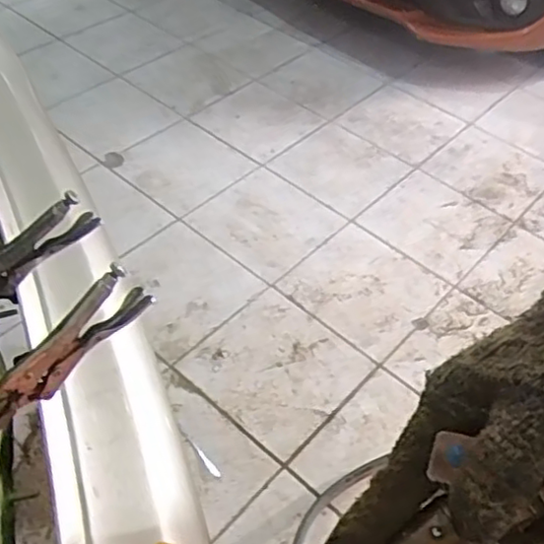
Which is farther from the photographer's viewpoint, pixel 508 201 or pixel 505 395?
pixel 508 201

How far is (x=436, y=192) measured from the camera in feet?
6.023

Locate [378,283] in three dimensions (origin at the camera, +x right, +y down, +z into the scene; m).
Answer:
(0.257, 0.027, 1.559)

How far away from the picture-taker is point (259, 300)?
1.501 m

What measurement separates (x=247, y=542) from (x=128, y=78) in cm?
181.5

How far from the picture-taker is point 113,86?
232.4 cm

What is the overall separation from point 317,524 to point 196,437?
283 mm

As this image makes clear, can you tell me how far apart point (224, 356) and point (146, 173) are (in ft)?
2.407

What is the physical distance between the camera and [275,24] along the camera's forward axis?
2.740 metres

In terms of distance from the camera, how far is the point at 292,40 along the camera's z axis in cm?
259.4

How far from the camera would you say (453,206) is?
1795 millimetres

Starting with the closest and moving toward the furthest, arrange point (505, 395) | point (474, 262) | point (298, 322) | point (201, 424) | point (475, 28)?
point (505, 395) < point (201, 424) < point (298, 322) < point (474, 262) < point (475, 28)

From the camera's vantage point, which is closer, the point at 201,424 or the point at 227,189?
the point at 201,424

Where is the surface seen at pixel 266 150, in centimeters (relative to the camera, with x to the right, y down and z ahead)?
(-1.7, -37.9, 199.6)

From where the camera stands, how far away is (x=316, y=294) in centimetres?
151.5

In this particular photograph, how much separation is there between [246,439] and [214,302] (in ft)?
1.188

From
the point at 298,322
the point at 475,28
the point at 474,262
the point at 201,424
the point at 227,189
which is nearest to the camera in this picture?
the point at 201,424

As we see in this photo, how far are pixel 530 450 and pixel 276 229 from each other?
1.472m

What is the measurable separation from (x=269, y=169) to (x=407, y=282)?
0.581 metres

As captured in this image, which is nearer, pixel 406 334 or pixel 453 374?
pixel 453 374

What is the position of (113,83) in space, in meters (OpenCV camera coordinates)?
(-0.583, -0.696, 2.348)

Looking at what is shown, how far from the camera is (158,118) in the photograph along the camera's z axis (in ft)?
7.060

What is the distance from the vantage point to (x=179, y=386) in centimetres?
133.2
